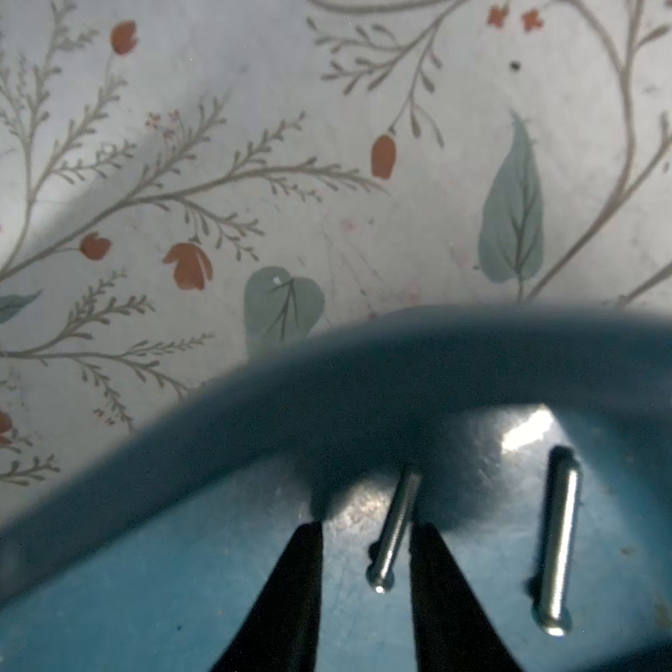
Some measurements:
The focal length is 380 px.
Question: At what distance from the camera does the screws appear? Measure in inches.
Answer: 4

